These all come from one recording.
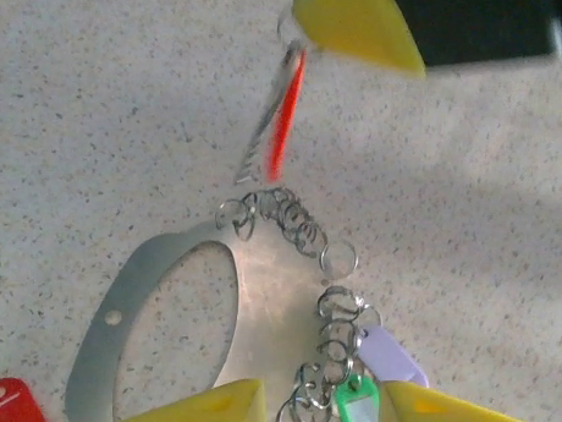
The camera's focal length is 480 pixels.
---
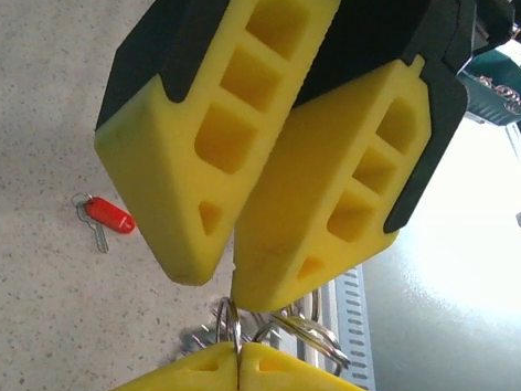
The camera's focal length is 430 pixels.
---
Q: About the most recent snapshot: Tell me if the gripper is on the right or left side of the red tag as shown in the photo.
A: right
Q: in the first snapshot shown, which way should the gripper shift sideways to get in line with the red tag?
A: left
